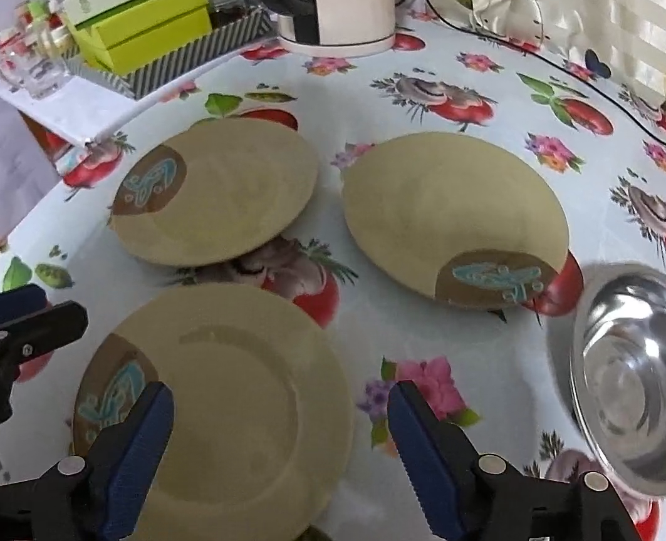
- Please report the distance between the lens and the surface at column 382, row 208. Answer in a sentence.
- From the lens, the surface at column 382, row 208 is about 0.240 meters away.
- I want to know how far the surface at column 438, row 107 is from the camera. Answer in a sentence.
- In this image, the depth of the surface at column 438, row 107 is roughly 0.325 meters.
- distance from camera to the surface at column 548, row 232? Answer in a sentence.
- The range from the camera to the surface at column 548, row 232 is 0.219 meters.
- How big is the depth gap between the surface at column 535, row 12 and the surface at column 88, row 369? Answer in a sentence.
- Compared with the surface at column 88, row 369, the surface at column 535, row 12 is farther from the lens by 0.197 meters.
